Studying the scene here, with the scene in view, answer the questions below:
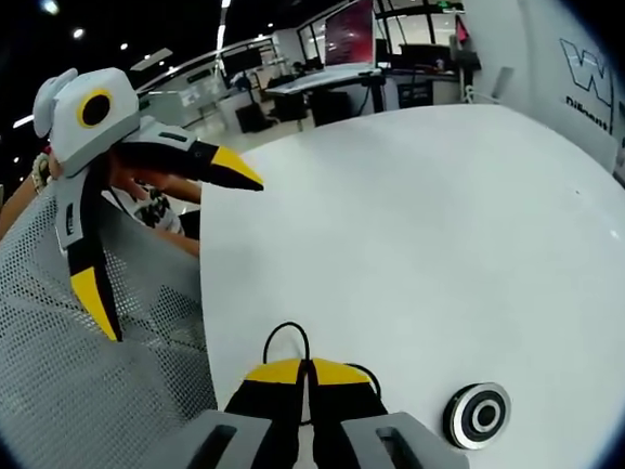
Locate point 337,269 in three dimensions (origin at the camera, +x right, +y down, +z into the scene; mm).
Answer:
(21, 29, 190)

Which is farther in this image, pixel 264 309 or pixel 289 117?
pixel 289 117

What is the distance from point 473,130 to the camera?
387mm

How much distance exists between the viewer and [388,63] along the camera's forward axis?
1857 mm

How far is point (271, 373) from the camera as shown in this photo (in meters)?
0.08

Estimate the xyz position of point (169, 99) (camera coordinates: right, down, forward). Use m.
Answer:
(-3.200, -3.129, 3.774)

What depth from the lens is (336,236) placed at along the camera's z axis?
0.715ft

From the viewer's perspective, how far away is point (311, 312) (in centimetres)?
16.4

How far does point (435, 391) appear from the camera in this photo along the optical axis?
0.335ft

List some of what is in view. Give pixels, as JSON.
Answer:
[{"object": "metal wheel", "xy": [478, 413]}]

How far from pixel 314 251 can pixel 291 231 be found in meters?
0.04

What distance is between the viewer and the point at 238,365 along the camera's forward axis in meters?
0.14

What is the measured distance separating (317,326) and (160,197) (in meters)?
0.64

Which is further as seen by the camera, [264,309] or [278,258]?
[278,258]

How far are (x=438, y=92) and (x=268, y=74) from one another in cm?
331.8

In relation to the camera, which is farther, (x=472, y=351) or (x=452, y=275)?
(x=452, y=275)

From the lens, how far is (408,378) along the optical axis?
114 millimetres

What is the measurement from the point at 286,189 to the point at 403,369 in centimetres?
25.3
